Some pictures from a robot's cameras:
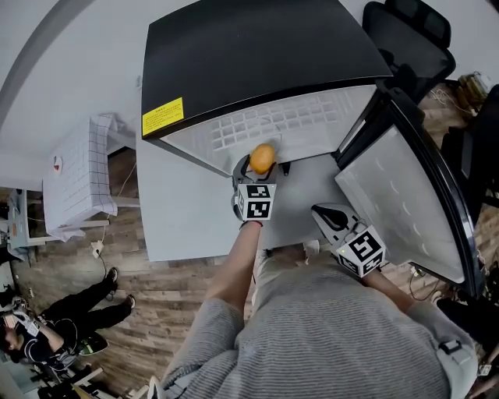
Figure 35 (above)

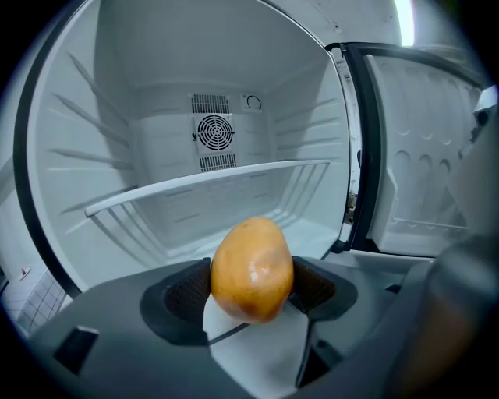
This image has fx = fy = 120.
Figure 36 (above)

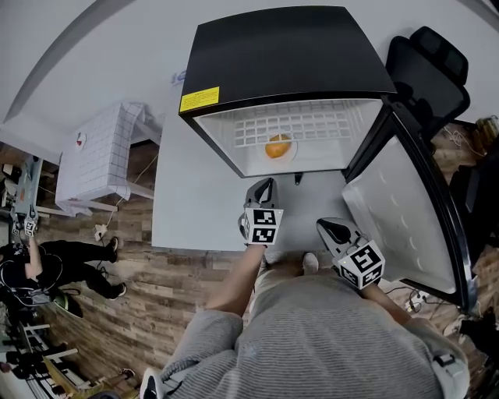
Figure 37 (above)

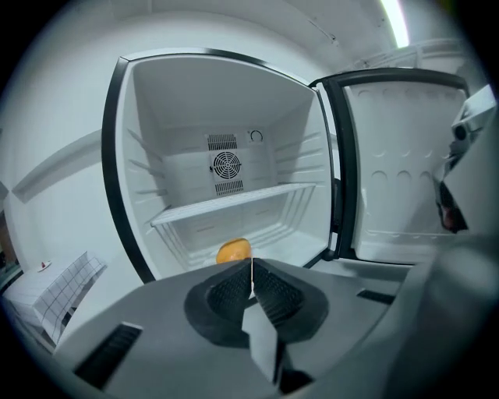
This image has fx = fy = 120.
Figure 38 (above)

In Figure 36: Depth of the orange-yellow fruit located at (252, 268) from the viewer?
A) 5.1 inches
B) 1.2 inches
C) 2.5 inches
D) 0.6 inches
C
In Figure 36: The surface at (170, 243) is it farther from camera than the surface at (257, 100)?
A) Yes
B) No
B
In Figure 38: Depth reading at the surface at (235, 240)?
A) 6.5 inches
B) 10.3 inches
B
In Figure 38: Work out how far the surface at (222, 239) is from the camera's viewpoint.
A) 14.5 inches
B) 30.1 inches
A
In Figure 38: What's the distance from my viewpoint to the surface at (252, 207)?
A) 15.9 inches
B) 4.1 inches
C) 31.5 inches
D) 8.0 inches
A
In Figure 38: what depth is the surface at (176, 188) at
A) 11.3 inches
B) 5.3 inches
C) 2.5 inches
A
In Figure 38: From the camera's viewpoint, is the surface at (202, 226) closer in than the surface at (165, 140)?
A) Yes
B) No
B
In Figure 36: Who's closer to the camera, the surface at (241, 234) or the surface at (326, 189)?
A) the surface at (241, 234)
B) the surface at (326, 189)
A
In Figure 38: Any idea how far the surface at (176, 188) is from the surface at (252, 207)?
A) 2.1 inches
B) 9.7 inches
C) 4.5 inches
B
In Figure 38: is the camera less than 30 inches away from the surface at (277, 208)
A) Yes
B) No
A
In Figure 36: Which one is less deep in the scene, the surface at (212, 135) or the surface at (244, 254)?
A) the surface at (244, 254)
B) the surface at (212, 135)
A
